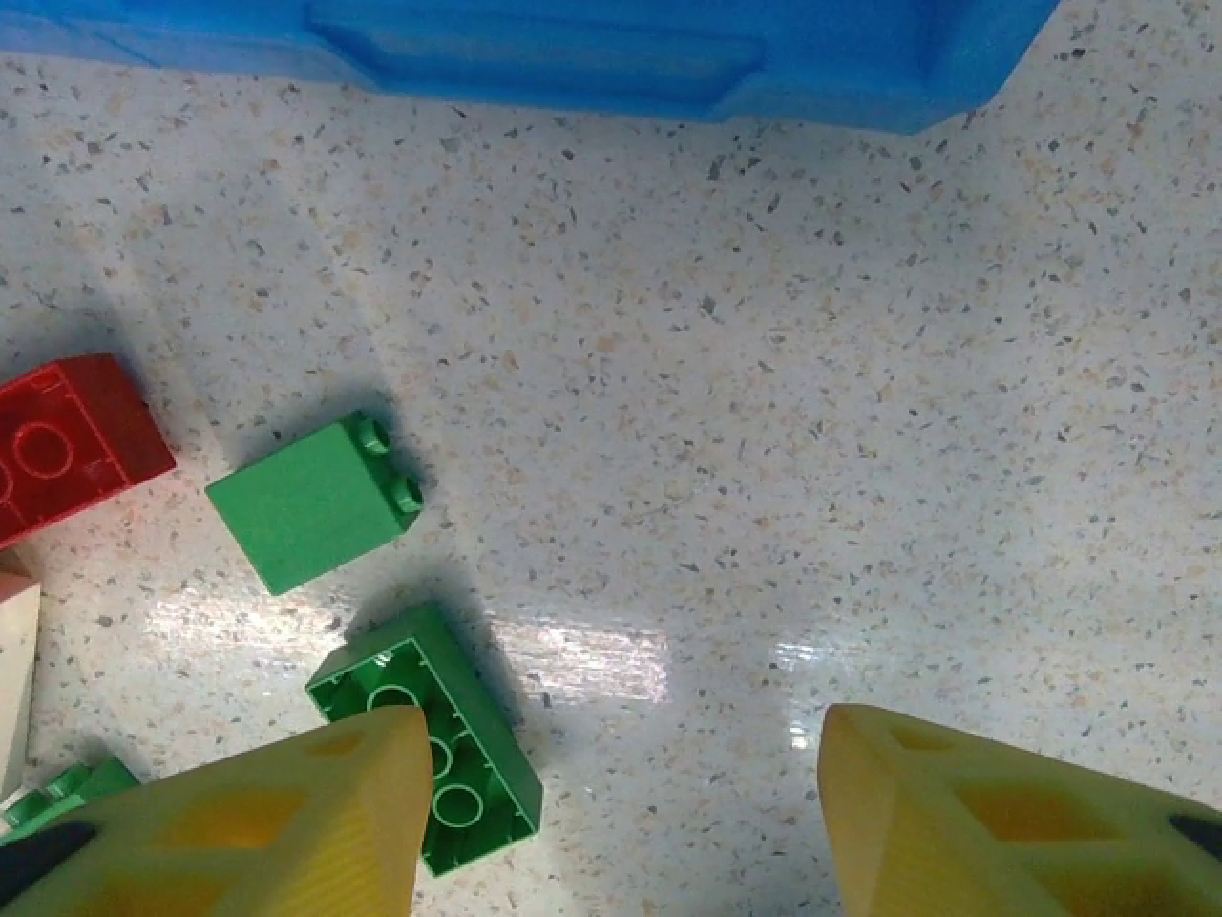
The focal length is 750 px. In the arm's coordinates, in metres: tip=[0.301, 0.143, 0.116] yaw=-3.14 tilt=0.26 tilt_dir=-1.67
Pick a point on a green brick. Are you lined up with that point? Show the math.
Green brick: pixel (449, 734)
Going straight down, the gripper lands at: (610, 519)
Gap right in the picture ~ -0.042 m
Gap up in the picture ~ -0.052 m
Picture right, in the arm's axes = (cos(yaw), sin(yaw)) = (cos(-3.14), sin(-3.14)) = (-1.000, -0.002)
Picture up, in the arm's axes = (-sin(yaw), cos(yaw)) = (0.002, -1.000)
Move = gap right * picture right + gap up * picture up = -0.042 * (-1.000, -0.002) + (-0.052) * (0.002, -1.000) = (0.042, 0.052) m
Goal = tip + move = (0.301, 0.143) + (0.042, 0.052) = (0.343, 0.195) m
Length of the move = sqrt(0.042**2 + 0.052**2) = 0.067 m
Lined up (within 0.02 m)? 0.067 >= 0.02, so no
